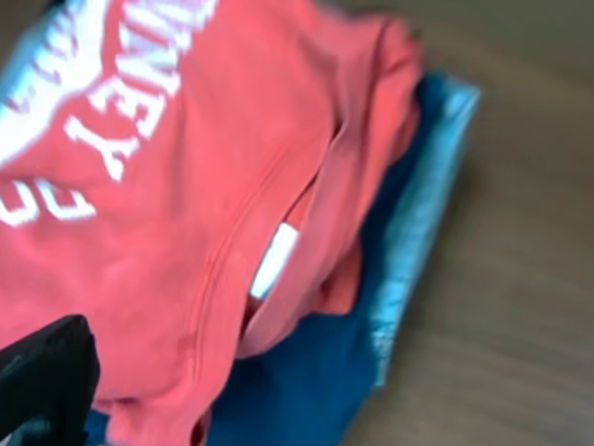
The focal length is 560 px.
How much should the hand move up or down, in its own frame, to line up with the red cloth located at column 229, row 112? It's 0.033 metres down in the gripper's frame.
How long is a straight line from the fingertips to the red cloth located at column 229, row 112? The red cloth located at column 229, row 112 is 0.197 metres away.
